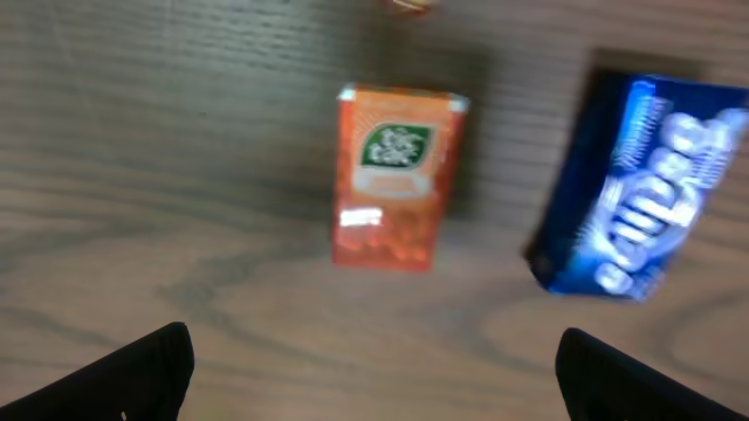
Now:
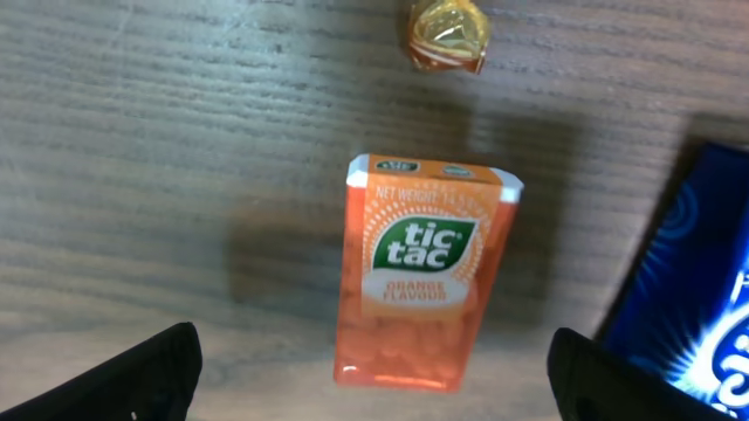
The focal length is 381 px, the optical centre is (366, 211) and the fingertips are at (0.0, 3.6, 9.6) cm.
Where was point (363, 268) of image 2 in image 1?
[351, 165]
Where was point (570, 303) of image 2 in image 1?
[512, 203]
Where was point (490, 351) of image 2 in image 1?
[452, 243]
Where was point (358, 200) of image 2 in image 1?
[347, 110]
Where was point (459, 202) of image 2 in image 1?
[421, 112]
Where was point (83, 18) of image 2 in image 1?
out of view
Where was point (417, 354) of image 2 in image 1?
[393, 233]
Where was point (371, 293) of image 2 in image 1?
[359, 185]
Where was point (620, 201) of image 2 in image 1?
[545, 120]
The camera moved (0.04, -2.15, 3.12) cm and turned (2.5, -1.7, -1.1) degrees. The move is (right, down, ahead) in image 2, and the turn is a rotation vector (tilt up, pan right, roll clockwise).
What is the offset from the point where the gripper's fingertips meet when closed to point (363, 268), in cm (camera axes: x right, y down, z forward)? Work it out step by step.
Match in image 1: (351, 165)
Lens distortion: small
Corrected for the turn = (351, 165) rotated by (-2.5, 1.7, 1.1) degrees = (363, 182)
Shift in y = 182 − 268 = -86 px
Pixels from centre = 182 − 211 = -29 px
Depth = (focal length × move down − pixels from centre × move ahead) / shift = (381 × (-2.15) − (-29) × 3.12) / (-86) = (-819.15 − (-90.48)) / (-86) = -728.67 / (-86) = 8.5 cm
Right of the camera = (x − centre x) × depth / focal length = (363 − 366) × 8.5 / 381 = -0.1 cm
Down from the camera = (y − centre y) × depth / focal length = (268 − 211) × 8.5 / 381 = 1.3 cm
From the fingertips = (right, down, depth) − fingertips = (-0.1, 1.3, 8.5) − (0.0, 3.6, 9.6) = (-0.1, -2.3, -1.1) cm
Between the fingers? no
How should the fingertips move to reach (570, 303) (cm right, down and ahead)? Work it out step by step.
Match in image 1: (512, 203)
Lens distortion: small
Corrected for the turn = (512, 203) rotated by (-2.5, 1.7, 1.1) degrees = (525, 223)
Shift in y = 223 − 303 = -80 px
Pixels from centre = 223 − 211 = 12 px
Depth = (focal length × move down − pixels from centre × move ahead) / shift = (381 × (-2.15) − 12 × 3.12) / (-80) = (-819.15 − 37.44) / (-80) = -856.59 / (-80) = 10.7 cm
Right of the camera = (x − centre x) × depth / focal length = (570 − 366) × 10.7 / 381 = 5.7 cm
Down from the camera = (y − centre y) × depth / focal length = (303 − 211) × 10.7 / 381 = 2.6 cm
From the fingertips = (right, down, depth) − fingertips = (5.7, 2.6, 10.7) − (0.0, 3.6, 9.6) = (5.7, -1.0, 1.1) cm
Between the fingers? no
